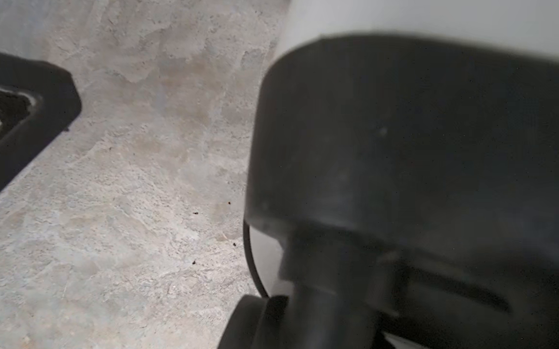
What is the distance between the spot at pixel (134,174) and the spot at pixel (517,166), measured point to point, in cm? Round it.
Looks like 26 cm.
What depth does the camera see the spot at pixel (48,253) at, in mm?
244 mm, roughly.
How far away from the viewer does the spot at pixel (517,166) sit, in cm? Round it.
About 5 cm.
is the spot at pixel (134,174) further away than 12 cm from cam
Yes
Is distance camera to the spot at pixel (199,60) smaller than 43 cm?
Yes
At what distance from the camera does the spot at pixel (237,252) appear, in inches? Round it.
Approximately 10 in.
